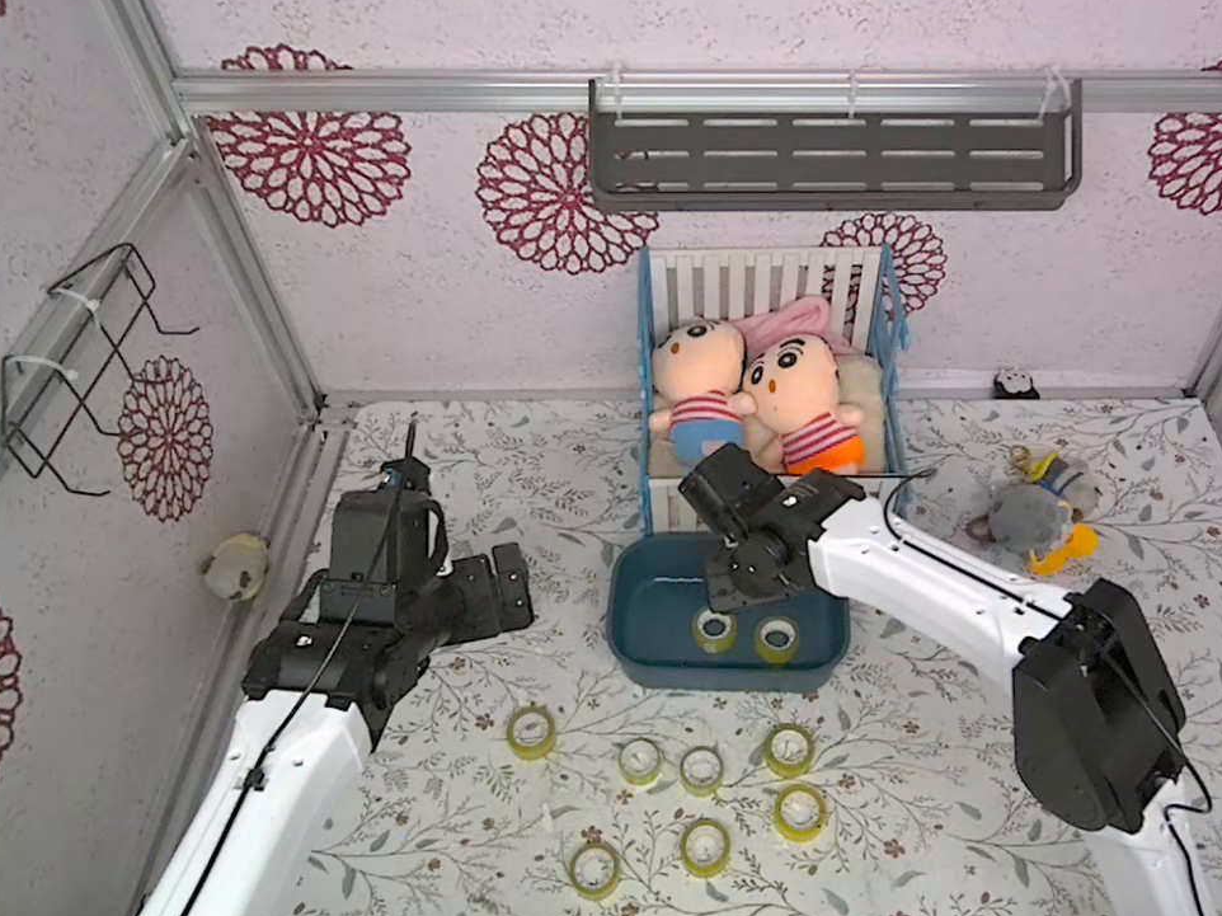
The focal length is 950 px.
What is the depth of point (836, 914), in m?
0.836
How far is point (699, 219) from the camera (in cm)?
109.7
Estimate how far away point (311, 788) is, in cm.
49.6
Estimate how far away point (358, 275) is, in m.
1.136
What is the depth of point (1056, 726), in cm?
53.8
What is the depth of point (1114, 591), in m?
0.568
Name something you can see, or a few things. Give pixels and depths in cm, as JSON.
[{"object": "yellow tape roll", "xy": [531, 732], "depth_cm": 94.5}]
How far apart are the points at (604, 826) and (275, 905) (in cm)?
44.9
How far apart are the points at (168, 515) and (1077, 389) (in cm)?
110.7
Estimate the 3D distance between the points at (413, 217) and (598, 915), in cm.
76.7
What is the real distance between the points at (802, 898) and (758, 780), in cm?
11.5
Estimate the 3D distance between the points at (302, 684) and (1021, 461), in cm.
89.7
